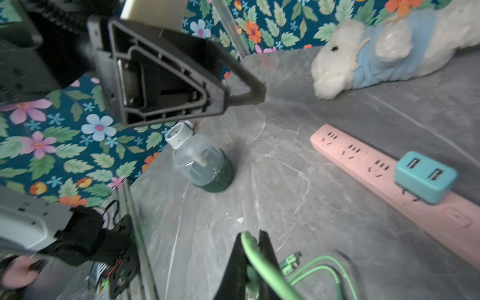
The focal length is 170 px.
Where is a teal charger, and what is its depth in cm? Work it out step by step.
Position in the image: (424, 176)
Opposite edges: (413, 194), (432, 159)
Size in the image = √((432 − 413)² + (194 − 159)²) = 40 px
Physical size ≈ 4.0 cm
Depth = focal length × physical size ÷ size in the image = 170 × 4.0 ÷ 40 = 17.0 cm
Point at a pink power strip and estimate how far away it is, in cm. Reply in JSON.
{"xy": [350, 150], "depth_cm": 26.1}
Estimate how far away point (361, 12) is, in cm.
41.0
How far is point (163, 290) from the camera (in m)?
0.322
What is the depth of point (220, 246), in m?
0.311
